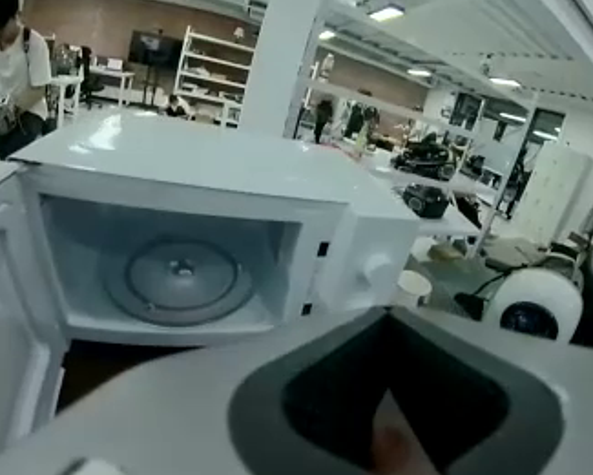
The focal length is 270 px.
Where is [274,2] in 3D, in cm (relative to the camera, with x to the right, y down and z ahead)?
(-15.6, -94.4, 92.0)

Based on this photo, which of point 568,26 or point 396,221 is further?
point 568,26

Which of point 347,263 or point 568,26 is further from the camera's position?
point 568,26

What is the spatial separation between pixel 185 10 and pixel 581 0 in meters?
5.491

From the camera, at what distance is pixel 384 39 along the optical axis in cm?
139.8

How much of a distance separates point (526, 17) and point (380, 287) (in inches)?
120.24

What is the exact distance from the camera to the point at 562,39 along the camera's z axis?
1.169 metres

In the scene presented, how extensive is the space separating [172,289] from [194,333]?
8.1 cm

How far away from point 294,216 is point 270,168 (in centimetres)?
8.0

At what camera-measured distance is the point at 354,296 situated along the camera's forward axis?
1.105 ft

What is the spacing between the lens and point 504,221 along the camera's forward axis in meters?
4.095

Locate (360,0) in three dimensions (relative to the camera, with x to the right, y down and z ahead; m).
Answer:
(0.585, -2.807, 2.501)

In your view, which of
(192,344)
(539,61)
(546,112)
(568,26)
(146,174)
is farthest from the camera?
(546,112)

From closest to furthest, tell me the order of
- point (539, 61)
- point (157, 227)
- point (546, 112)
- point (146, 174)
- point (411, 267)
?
point (146, 174) < point (157, 227) < point (411, 267) < point (539, 61) < point (546, 112)

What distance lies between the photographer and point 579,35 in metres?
1.044

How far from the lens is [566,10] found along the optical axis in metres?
0.920

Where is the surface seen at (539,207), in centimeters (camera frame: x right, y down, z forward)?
(397.8, -33.7, 342.6)

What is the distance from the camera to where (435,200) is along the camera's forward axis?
1938 mm

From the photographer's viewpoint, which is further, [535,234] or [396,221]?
[535,234]

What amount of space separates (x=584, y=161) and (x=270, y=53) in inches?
185.51

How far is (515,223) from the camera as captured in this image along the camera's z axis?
153.56 inches

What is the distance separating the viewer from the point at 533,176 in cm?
351.5

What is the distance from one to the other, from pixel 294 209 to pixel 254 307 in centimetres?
18.2
